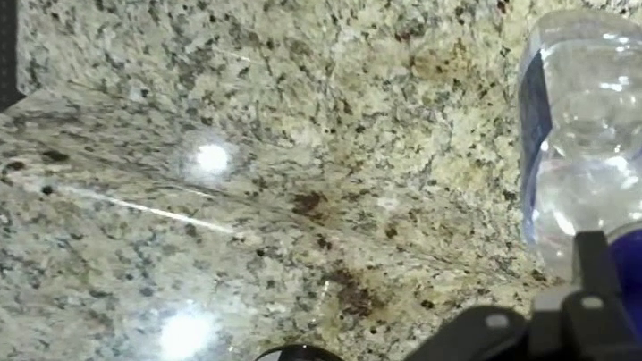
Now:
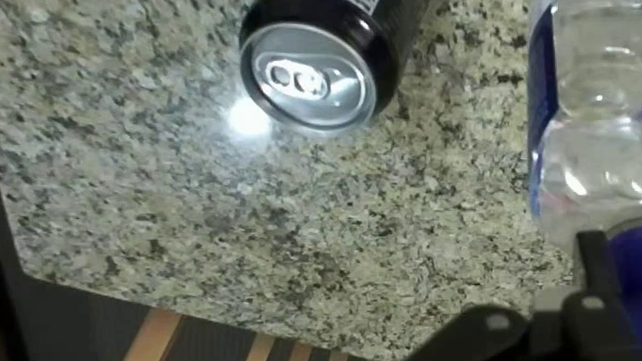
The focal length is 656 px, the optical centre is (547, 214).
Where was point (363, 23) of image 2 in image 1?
out of view
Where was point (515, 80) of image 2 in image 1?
out of view
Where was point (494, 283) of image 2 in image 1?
out of view
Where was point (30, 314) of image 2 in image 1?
out of view
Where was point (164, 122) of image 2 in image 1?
out of view
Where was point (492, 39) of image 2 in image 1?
out of view
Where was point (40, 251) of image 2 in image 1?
out of view
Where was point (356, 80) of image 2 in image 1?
out of view
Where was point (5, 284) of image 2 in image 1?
out of view
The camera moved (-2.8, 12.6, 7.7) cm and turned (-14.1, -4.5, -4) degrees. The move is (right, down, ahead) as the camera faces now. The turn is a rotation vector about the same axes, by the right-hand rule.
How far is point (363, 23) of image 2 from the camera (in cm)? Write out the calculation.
Match in image 1: out of view, so can't triangulate
Estimated depth ≈ 25.7 cm
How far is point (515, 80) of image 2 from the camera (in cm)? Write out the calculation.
Match in image 1: out of view, so can't triangulate
Estimated depth ≈ 40.1 cm
